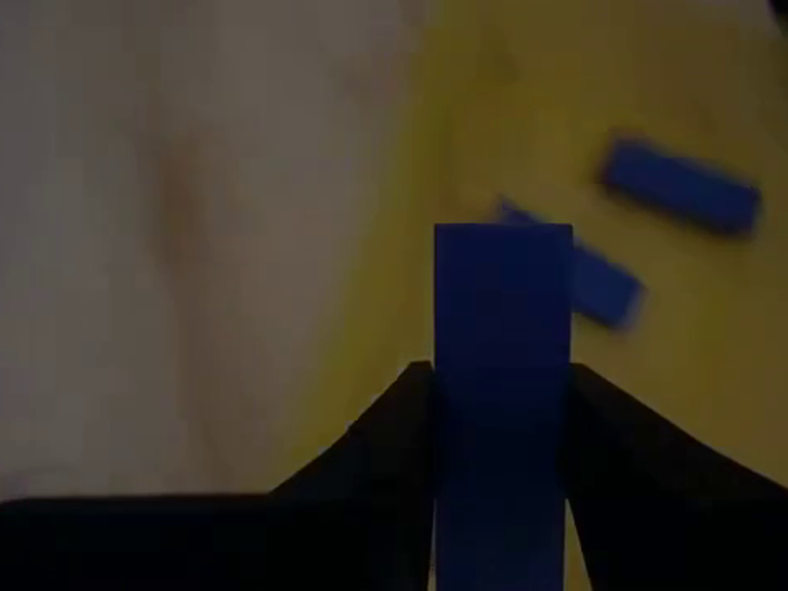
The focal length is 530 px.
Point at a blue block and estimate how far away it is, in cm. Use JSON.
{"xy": [670, 183], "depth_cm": 25.1}
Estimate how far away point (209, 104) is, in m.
0.253
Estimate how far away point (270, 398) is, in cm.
23.0
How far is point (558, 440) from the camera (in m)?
0.094
